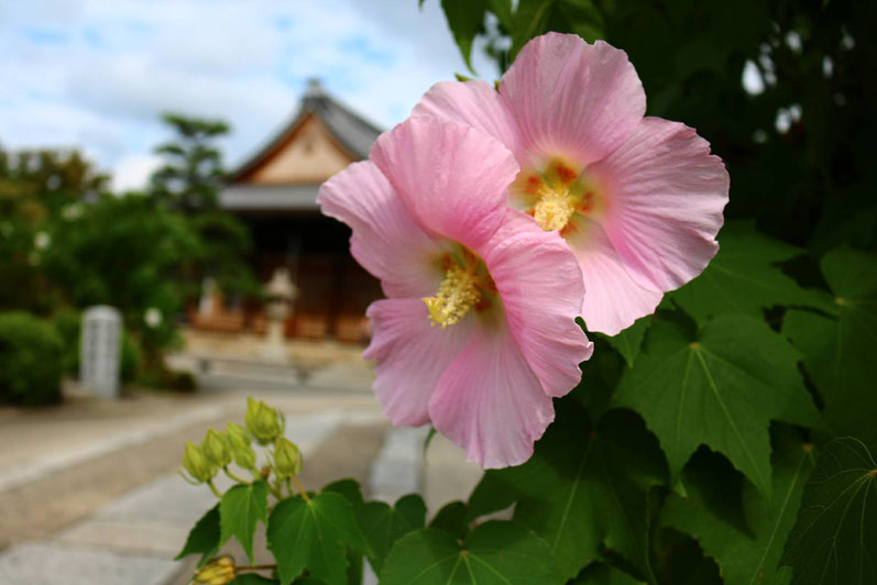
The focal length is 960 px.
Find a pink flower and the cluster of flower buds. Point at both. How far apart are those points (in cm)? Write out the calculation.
Pink flower: pixel (462, 289), depth ~ 34.9 cm
Cluster of flower buds: pixel (243, 449), depth ~ 41.1 cm
Offset in the image plane ~ 11.5 cm
Depth offset = 41.1 - 34.9 = 6.2 cm
Distance = sqrt(offset in the image plane**2 + depth offset**2) = sqrt(11.5**2 + 6.2**2) = 13.1 cm
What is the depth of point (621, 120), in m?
0.330
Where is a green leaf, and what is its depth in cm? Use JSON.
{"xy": [717, 392], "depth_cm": 39.7}
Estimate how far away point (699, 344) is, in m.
0.408
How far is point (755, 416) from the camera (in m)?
0.385
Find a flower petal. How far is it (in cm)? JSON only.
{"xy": [541, 299], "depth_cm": 30.8}
